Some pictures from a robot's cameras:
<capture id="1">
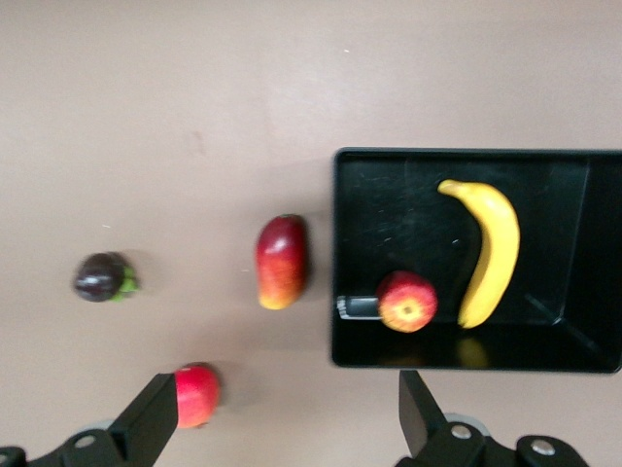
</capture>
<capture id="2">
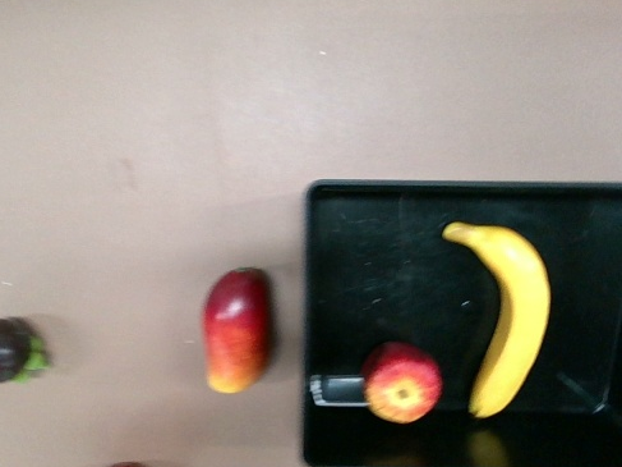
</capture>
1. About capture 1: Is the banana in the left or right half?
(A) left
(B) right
B
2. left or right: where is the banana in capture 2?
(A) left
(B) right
B
